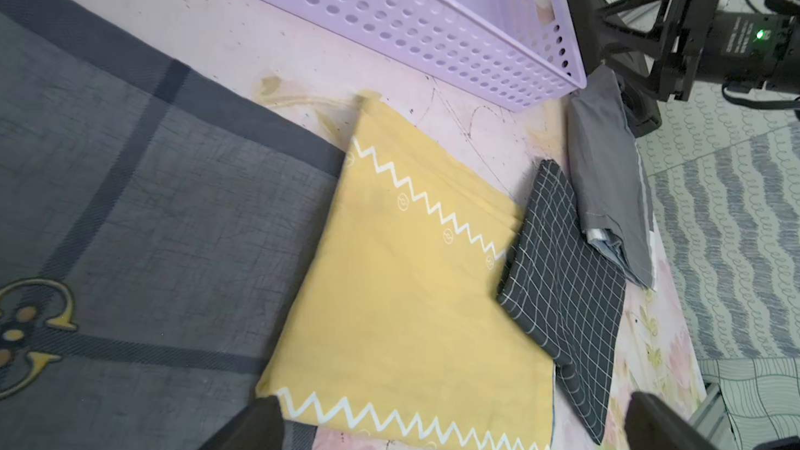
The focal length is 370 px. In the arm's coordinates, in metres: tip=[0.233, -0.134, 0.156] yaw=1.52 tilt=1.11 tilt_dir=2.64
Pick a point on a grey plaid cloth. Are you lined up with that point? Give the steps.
Grey plaid cloth: at (106, 202)
Going straight down, the gripper lands at: (281, 414)
Gap right in the picture: about -0.092 m
Gap up in the picture: about 0.077 m
Picture right, in the arm's axes = (cos(yaw), sin(yaw)) = (cos(1.52), sin(1.52)) = (0.051, 0.999)
Picture up, in the arm's axes = (-sin(yaw), cos(yaw)) = (-0.999, 0.051)
Move = gap right * picture right + gap up * picture up = -0.092 * (0.051, 0.999) + 0.077 * (-0.999, 0.051) = (-0.082, -0.088) m
Goal = tip + move = (0.233, -0.134) + (-0.082, -0.088) = (0.151, -0.222) m
Length of the move = sqrt((-0.082)^2 + (-0.088)^2) = 0.120 m
Lined up (within 0.02 m)? 0.120 >= 0.02, so no
